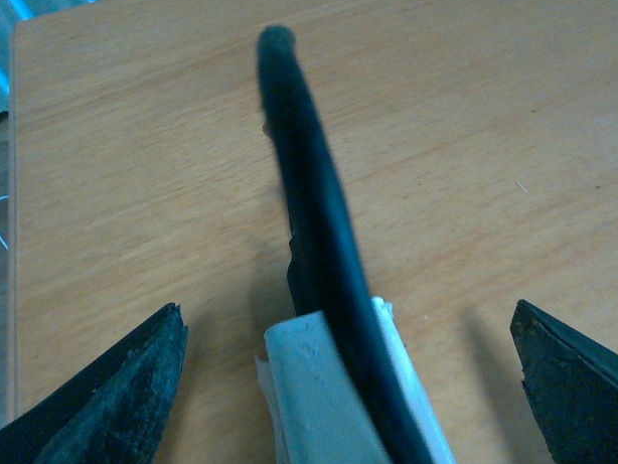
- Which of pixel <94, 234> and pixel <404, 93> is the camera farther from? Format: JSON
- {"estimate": "pixel <404, 93>"}
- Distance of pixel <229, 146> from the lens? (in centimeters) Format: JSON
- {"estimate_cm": 19.0}
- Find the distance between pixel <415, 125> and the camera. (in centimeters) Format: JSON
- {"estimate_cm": 18.6}
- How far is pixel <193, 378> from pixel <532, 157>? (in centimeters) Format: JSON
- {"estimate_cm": 16.1}
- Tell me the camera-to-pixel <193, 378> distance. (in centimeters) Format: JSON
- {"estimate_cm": 12.8}
